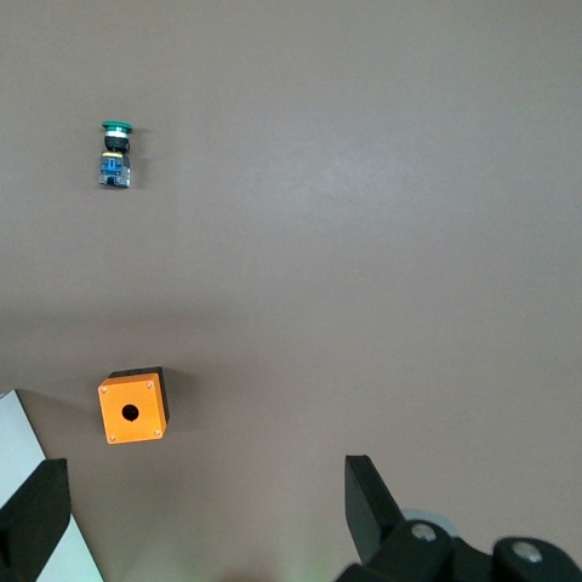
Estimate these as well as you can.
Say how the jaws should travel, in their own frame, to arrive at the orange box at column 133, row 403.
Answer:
Left 11.6 centimeters, down 12.7 centimeters, forward 41.5 centimeters
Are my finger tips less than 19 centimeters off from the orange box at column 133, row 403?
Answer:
No
